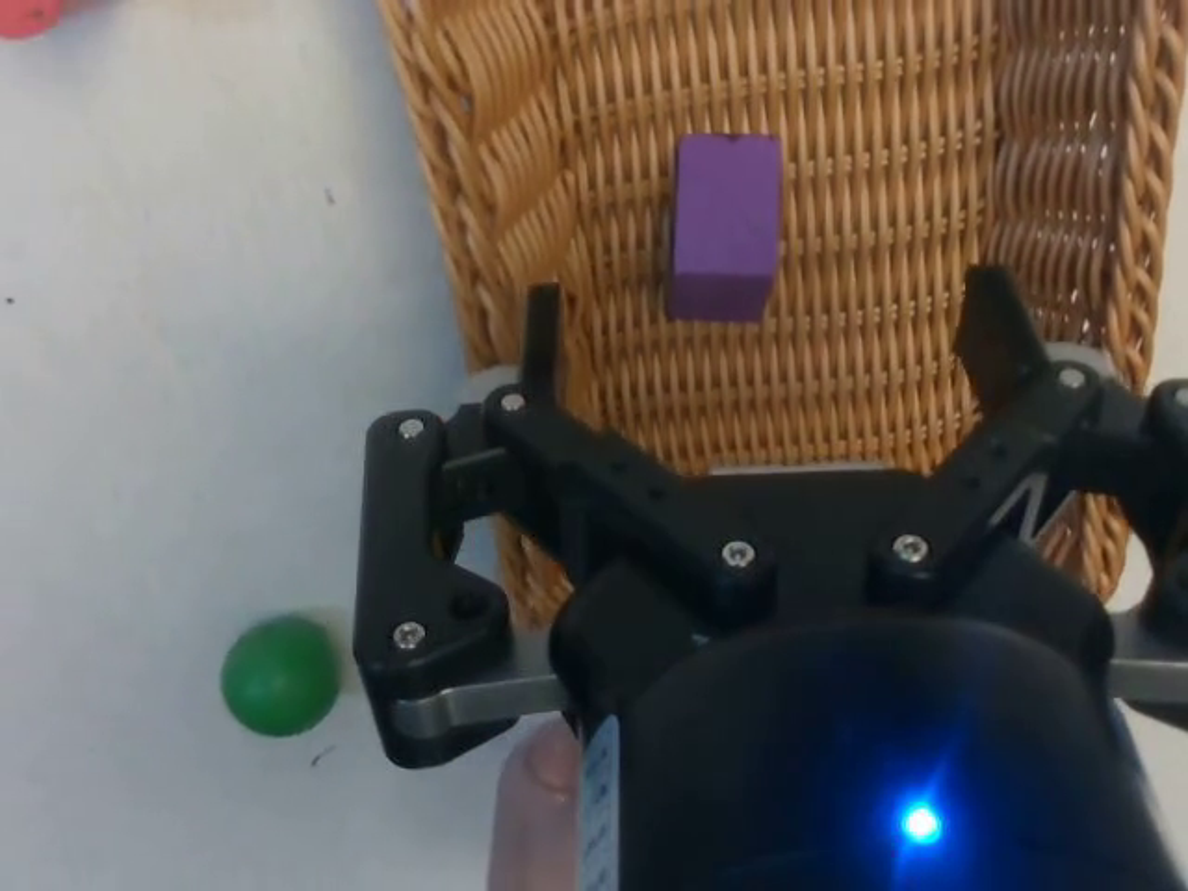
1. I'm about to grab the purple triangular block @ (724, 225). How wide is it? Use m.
about 0.032 m
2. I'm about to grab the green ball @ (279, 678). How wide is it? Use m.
about 0.045 m
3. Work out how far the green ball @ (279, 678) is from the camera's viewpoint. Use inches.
about 16.4 in
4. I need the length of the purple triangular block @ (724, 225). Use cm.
about 5.7 cm
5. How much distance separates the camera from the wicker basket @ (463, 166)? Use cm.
about 28.8 cm
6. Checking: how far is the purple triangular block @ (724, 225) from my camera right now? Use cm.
about 32.2 cm
